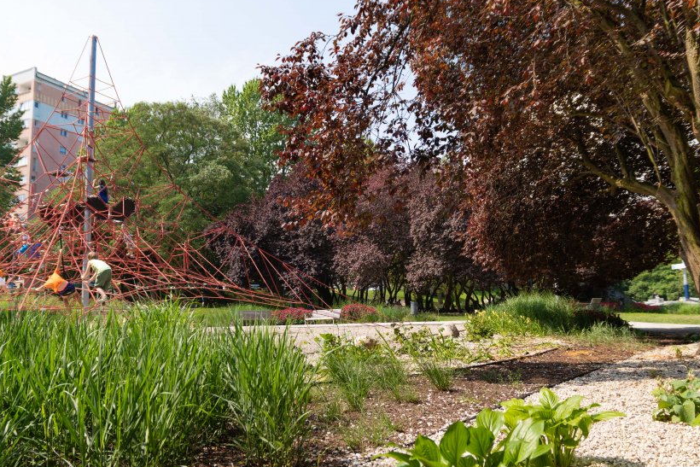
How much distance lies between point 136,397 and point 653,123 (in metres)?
7.84

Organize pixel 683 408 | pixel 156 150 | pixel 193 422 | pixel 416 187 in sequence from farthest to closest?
1. pixel 156 150
2. pixel 416 187
3. pixel 683 408
4. pixel 193 422

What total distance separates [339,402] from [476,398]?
1.30 metres

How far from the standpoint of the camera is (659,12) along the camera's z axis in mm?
6012

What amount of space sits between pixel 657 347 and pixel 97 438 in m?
9.22

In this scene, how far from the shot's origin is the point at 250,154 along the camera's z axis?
1116 inches

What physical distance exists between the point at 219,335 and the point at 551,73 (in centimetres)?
529

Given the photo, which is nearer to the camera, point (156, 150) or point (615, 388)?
point (615, 388)

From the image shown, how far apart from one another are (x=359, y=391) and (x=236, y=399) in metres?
1.38

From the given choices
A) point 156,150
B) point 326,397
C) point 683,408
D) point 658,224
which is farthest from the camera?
point 156,150

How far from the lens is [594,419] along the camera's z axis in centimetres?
249

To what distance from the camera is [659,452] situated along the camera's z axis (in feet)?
9.64

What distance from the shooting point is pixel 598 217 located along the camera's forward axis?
1090 cm

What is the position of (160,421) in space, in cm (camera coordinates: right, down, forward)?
(-89, 89, 231)

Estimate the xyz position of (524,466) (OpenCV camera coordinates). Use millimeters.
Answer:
(804, 1073, 2213)

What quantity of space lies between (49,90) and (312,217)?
170 ft

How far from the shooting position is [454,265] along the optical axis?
17847 millimetres

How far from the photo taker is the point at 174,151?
84.6 ft

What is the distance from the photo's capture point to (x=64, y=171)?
6.49 meters

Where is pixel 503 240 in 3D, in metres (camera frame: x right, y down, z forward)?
(3.42, 0.15, 10.69)

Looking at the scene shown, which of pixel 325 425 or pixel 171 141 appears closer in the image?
pixel 325 425

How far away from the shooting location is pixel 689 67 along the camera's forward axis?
6305 mm

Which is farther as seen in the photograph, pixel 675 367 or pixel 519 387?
pixel 675 367
